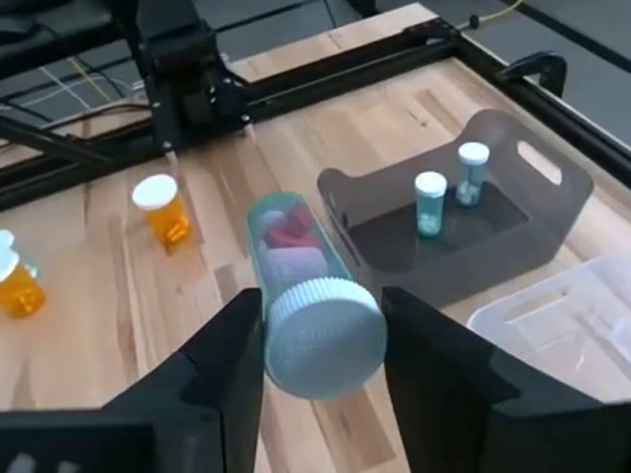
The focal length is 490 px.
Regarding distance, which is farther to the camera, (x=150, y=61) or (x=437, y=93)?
(x=437, y=93)

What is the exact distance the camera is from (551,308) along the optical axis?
415 mm

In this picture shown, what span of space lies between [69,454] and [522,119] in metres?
0.62

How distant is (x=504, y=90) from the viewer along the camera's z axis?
1.996 ft

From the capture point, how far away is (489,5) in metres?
2.40

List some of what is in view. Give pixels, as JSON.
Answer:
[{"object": "clear medicine bottle", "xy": [299, 279]}]

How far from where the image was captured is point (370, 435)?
363 millimetres

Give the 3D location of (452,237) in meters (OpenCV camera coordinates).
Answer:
(0.128, 0.000, 0.473)

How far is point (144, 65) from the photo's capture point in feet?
1.83

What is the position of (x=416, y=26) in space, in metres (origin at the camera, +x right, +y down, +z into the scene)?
(0.146, -0.306, 0.716)

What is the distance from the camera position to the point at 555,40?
212.8 centimetres

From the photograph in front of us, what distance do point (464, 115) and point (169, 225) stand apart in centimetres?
36.9

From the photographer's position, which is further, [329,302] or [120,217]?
[120,217]

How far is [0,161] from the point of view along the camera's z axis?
2.137 feet

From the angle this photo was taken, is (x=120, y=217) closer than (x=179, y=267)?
No

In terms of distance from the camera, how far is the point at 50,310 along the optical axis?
1.568 feet

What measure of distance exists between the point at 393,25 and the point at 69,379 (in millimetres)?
649

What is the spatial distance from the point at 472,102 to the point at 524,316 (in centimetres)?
31.0
